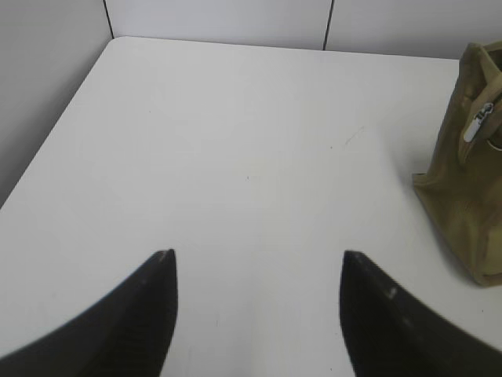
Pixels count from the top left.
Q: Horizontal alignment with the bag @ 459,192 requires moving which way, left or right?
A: Right
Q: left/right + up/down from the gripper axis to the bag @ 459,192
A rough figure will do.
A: 22 centimetres to the right / 9 centimetres down
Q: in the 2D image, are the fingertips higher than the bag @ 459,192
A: No
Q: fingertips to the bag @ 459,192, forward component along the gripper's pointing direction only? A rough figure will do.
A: Around 28 centimetres
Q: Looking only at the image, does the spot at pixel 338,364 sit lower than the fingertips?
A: Yes
